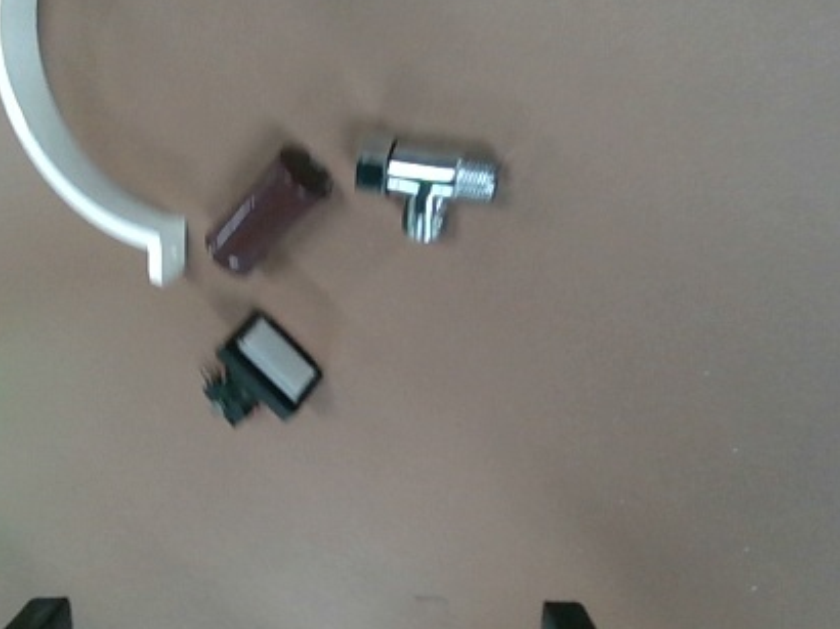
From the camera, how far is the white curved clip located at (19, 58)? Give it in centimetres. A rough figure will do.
Roughly 37 cm.

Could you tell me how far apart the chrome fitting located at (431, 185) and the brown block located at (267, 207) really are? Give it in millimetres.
roughly 73 mm

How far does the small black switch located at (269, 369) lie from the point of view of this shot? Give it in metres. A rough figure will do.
Roughly 0.39 m from the viewpoint.

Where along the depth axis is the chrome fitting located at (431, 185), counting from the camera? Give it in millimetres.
Close to 326 mm.

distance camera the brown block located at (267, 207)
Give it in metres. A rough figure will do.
About 0.35 m from the camera.

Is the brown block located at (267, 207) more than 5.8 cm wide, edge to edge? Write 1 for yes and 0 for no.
0

